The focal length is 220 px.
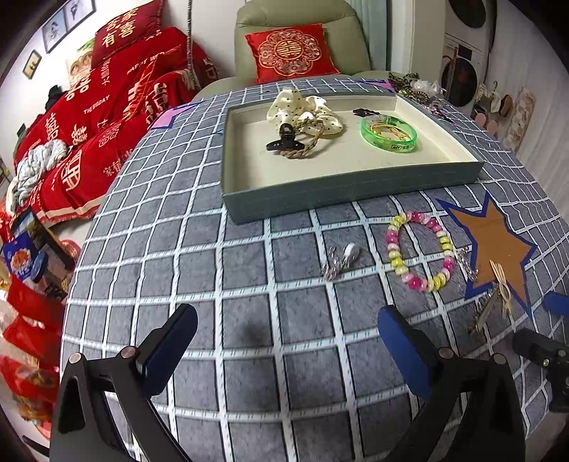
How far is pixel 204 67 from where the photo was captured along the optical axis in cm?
104.1

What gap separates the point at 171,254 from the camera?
0.174 meters

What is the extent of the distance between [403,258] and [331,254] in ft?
0.187

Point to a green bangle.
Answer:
[388, 134]

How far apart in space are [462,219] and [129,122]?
128.6 cm

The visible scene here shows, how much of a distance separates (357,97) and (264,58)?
0.864 m

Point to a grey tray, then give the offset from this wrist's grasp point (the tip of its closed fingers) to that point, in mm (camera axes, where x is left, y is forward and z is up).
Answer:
(356, 192), offset (-60, 48, 78)

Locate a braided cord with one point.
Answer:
[306,151]

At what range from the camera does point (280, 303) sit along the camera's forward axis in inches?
5.63

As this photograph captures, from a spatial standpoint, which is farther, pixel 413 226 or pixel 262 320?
pixel 413 226

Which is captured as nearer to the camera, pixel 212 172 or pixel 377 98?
pixel 212 172

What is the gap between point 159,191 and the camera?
23.0 cm

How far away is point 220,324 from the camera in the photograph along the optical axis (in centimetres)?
13.8

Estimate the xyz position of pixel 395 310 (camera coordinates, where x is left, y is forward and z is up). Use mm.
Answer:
(-55, 98, -34)

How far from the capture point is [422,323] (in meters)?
0.122

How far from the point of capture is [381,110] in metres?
0.309

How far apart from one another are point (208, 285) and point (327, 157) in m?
0.176

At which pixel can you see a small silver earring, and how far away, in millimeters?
(340, 261), 155 millimeters

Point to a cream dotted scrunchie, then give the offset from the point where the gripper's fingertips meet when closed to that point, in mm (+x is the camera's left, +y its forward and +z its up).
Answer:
(306, 110), offset (-25, 115, 206)

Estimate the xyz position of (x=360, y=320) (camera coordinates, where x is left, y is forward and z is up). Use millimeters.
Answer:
(-47, 131, -50)

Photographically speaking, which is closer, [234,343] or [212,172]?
[234,343]

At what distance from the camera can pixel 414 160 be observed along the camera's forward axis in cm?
21.8
